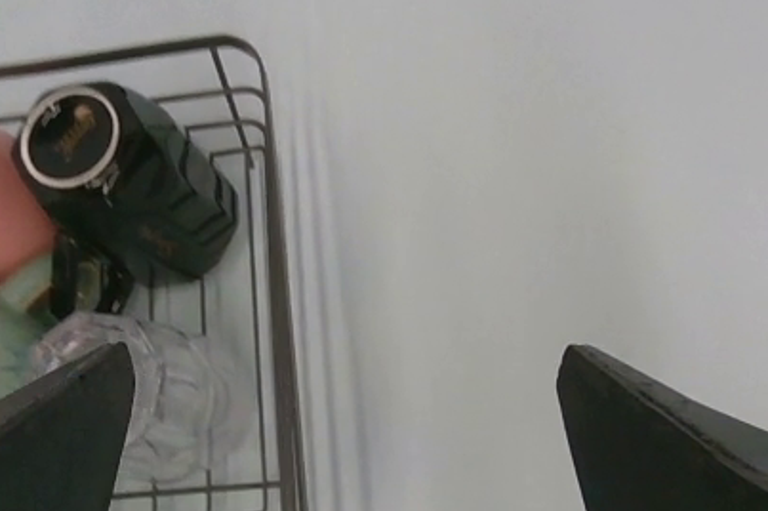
### Nudging the black cup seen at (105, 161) so it sits further from the image's vertical centre line means moving it which way, left or right? Return JSON.
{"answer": "left"}

### If this photo were printed as a transparency, would the black cup appear on the right or left when viewed face-up? Return JSON.
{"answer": "left"}

